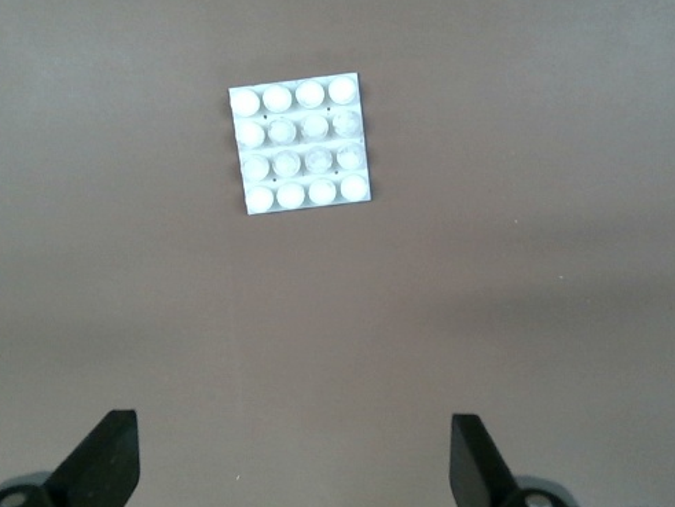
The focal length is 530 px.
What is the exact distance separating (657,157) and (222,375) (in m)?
0.508

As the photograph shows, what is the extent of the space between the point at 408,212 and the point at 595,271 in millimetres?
208

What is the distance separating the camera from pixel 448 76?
0.517 m

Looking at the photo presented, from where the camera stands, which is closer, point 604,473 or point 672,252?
point 672,252

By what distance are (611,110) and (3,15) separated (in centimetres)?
60.6

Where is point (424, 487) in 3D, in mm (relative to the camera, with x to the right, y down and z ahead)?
(98, 265, 613)

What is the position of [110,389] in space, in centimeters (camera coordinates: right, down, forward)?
(-25.0, 15.0, 58.8)

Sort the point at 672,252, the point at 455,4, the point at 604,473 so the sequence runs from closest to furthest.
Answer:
the point at 455,4 < the point at 672,252 < the point at 604,473

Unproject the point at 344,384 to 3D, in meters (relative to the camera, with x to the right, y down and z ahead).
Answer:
(0.008, 0.142, 0.586)

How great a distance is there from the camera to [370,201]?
545 mm

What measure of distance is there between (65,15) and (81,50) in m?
0.035

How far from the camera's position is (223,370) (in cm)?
58.3

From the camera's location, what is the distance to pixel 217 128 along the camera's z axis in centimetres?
52.9

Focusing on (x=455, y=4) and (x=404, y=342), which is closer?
(x=455, y=4)

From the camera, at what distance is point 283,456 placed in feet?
1.984

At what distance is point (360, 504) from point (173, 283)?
329mm

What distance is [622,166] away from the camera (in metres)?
0.535

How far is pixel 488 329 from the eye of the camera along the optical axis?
0.572m

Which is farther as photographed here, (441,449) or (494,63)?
(441,449)

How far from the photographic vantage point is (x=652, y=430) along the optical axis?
597 millimetres

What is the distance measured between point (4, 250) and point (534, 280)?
558mm

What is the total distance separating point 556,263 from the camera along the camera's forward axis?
556 mm

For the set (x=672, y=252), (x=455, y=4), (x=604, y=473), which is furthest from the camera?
(x=604, y=473)
